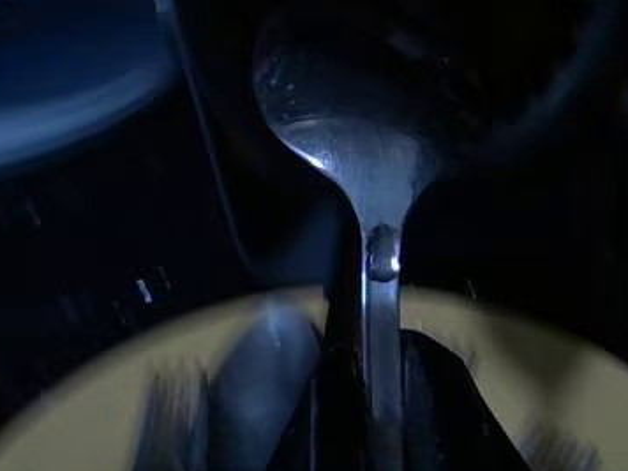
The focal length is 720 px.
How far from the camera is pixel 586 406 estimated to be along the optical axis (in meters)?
0.188

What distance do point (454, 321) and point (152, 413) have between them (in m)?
0.094

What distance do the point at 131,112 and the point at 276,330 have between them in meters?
0.222

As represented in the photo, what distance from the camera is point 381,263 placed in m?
0.107

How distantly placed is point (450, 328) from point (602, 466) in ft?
0.193

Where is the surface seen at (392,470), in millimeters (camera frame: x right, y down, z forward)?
(10, 28, 85)

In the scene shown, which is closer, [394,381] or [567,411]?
[394,381]

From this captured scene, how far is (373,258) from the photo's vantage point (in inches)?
4.23

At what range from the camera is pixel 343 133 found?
0.130m

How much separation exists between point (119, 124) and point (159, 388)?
0.223m

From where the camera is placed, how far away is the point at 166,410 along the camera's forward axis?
0.202 meters

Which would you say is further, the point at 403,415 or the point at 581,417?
the point at 581,417

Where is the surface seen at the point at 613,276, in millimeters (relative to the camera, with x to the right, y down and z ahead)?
(109, 14, 254)

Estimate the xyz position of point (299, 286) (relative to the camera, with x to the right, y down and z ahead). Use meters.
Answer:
(-0.005, 0.018, 0.268)

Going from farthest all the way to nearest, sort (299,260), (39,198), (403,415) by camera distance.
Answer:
1. (39,198)
2. (299,260)
3. (403,415)

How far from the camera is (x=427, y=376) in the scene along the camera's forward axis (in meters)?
0.089

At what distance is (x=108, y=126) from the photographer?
1.276ft

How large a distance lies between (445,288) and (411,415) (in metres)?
0.174

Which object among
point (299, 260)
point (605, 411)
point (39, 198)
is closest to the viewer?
point (605, 411)

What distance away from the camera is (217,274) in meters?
0.288

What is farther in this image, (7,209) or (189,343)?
(7,209)

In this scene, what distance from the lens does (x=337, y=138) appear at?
0.130 m

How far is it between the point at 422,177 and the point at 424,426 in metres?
0.050
